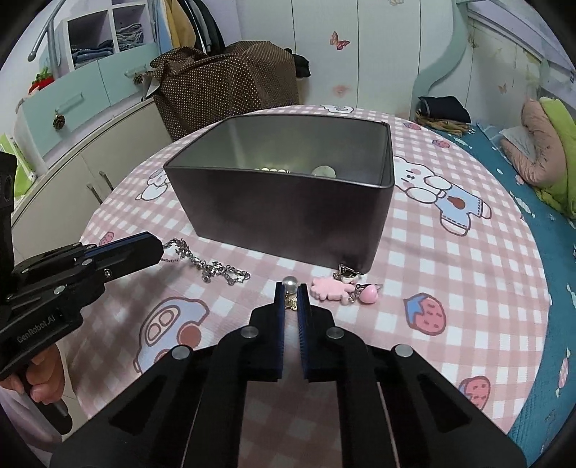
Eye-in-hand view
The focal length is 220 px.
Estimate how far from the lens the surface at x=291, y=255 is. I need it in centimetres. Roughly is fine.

15

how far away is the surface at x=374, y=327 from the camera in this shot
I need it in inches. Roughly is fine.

4

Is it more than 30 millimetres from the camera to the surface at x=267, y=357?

Yes.

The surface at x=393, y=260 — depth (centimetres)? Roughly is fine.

14

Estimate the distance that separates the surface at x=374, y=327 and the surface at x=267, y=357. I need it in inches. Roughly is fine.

3

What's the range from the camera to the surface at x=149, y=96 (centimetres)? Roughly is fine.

70

